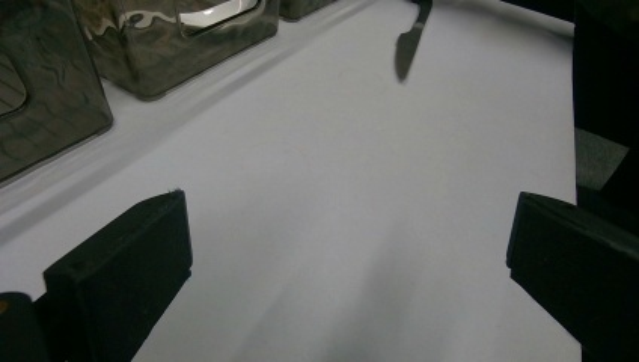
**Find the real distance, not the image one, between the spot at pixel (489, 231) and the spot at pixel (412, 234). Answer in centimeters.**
4.8 cm

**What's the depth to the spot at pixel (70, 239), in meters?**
0.146 m

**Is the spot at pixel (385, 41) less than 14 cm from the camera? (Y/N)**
N

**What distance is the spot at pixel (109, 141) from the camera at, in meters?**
0.187 m

